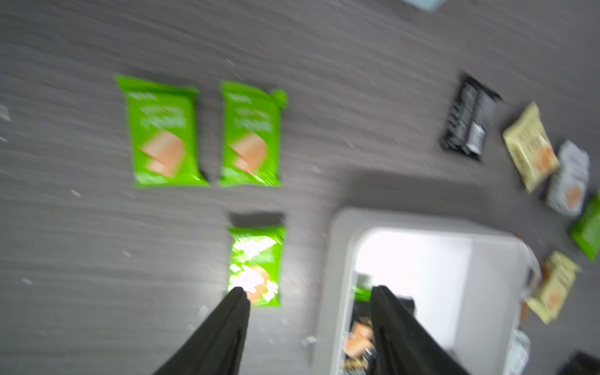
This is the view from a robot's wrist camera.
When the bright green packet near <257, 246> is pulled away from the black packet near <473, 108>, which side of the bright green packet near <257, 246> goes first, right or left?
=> left
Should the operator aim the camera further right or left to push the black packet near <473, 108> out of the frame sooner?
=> left
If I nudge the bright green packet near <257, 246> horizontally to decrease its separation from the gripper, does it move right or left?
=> right
